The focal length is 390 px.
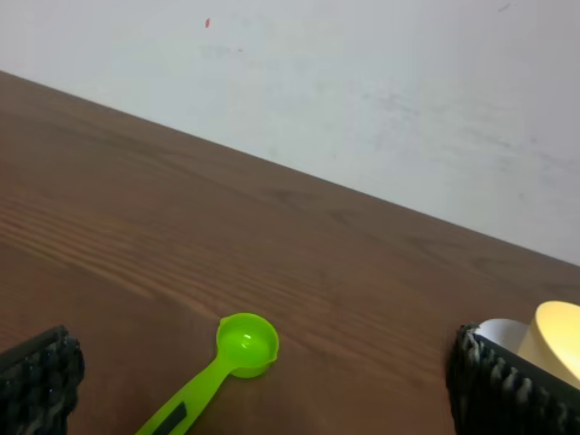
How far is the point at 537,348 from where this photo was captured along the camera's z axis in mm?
299

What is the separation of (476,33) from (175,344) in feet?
1.700

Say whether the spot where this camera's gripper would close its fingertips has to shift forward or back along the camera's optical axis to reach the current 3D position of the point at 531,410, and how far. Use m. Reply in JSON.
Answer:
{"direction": "back", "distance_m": 0.022}

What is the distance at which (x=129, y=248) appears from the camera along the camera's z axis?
0.357 m

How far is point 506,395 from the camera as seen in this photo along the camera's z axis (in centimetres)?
8.0

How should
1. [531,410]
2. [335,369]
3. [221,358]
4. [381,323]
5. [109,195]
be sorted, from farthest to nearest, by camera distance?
[109,195] > [381,323] > [335,369] > [221,358] > [531,410]

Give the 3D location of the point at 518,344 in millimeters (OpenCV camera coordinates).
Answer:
(193, 108, 340)

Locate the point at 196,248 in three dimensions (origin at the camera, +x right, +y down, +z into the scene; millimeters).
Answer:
(-94, 31, 386)

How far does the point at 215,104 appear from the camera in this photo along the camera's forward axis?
0.591m

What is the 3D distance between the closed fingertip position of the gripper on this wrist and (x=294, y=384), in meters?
0.215

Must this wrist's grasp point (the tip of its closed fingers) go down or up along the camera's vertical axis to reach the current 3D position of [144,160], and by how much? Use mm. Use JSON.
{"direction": "up", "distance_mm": 109}

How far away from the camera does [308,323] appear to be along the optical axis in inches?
13.71

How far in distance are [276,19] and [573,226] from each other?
0.544 meters

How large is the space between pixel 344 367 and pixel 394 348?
61mm

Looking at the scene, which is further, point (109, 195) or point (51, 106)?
point (51, 106)

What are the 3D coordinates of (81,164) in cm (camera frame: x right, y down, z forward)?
(-24.6, -6.2, 44.9)

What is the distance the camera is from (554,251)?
64.6 centimetres

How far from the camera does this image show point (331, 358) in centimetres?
32.2

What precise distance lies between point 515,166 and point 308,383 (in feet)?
1.560

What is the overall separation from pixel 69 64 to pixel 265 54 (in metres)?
0.309

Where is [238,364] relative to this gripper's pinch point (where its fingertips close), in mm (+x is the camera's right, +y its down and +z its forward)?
(-31, 72, 185)

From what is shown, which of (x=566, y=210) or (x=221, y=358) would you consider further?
(x=566, y=210)

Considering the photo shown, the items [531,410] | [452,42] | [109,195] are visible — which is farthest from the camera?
[452,42]

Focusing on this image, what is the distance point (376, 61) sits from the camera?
542 mm

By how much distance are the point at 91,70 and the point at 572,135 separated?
71.0 centimetres

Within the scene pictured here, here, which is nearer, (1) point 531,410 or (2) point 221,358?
(1) point 531,410

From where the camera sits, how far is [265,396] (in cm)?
27.4
